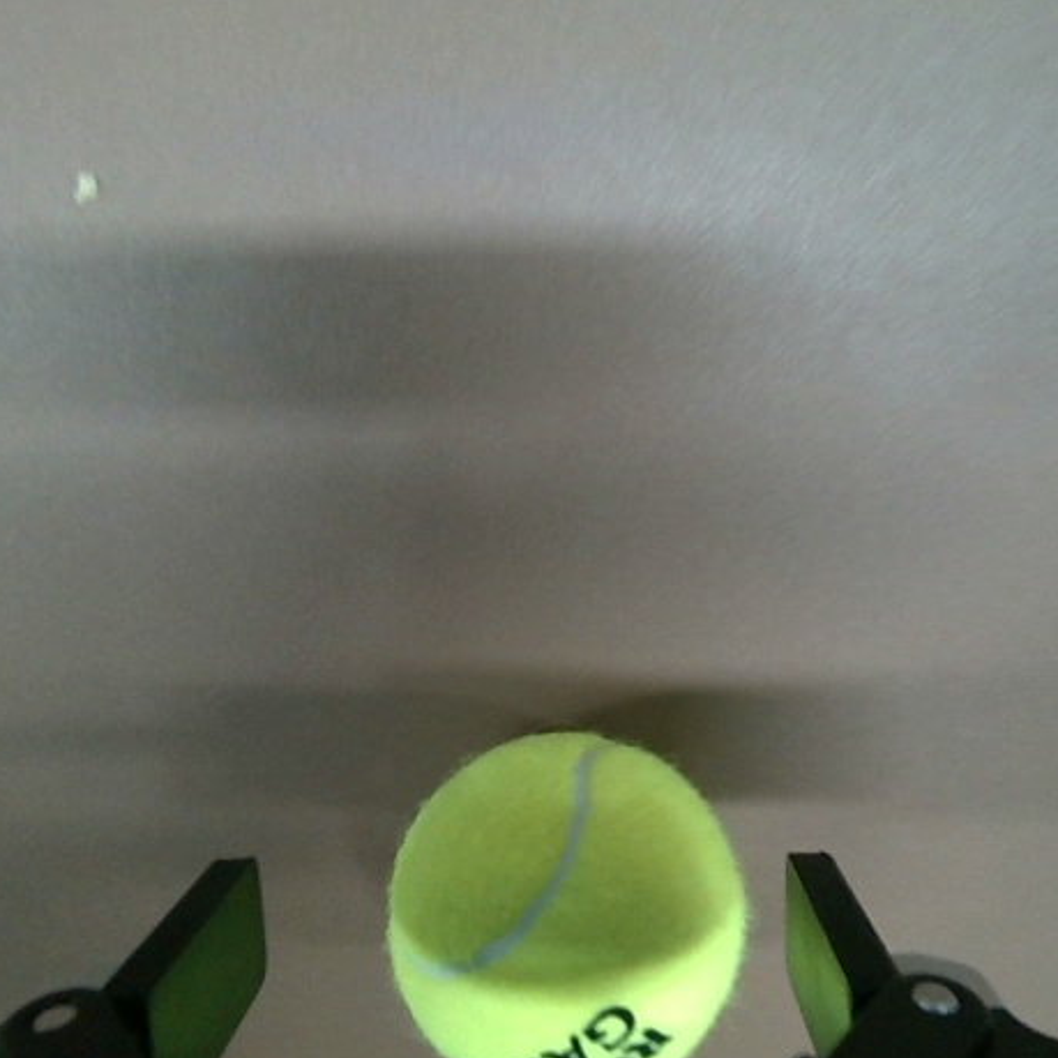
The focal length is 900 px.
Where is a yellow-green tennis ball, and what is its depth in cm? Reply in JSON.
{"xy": [570, 904], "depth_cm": 14.7}
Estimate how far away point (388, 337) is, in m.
0.174
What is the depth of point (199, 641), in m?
0.194
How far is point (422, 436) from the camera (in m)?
0.179
